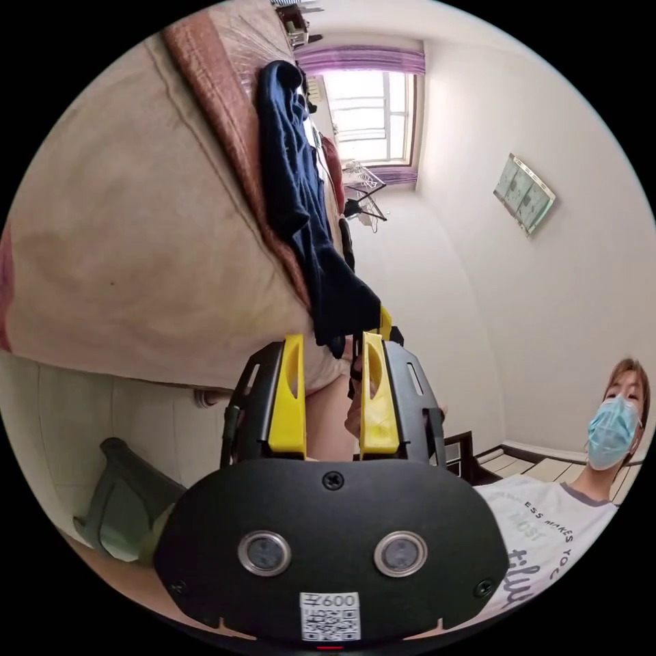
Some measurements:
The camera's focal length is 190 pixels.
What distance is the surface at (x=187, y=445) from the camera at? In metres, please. 0.69 metres
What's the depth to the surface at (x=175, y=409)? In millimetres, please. 692 millimetres
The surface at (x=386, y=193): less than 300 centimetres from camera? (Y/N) N
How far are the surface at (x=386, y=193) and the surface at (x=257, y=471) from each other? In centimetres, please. 633 centimetres
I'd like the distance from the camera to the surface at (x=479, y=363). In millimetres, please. 3022 millimetres
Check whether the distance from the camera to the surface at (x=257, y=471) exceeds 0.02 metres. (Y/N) Y
